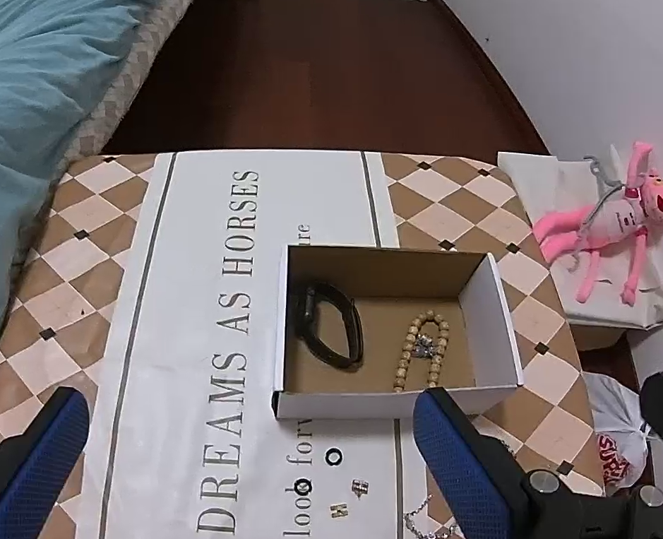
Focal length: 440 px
Input: Please report the distance between the lens and the point at (278, 36). Answer in a sentence.
Output: The point at (278, 36) appears at a camera distance of 5.1 ft.
Input: need distance the point at (305, 75) to the point at (24, 13)
Answer in a sentence.
Output: As the crow flies, the point at (305, 75) to the point at (24, 13) is 3.4 ft.
Input: how far away is the point at (211, 79) from the point at (278, 36)
Answer in a sentence.
Output: Measured in 3D, the distance from the point at (278, 36) to the point at (211, 79) is 1.4 ft.
Input: How far does the point at (305, 75) lie from the point of view of this shot? Answer in a sentence.
Output: Relative to the camera, the point at (305, 75) sits at a depth of 4.6 ft.
Input: What is the depth value of the point at (166, 93)? Answer in a sentence.
Output: The point at (166, 93) appears at a camera distance of 4.1 ft.
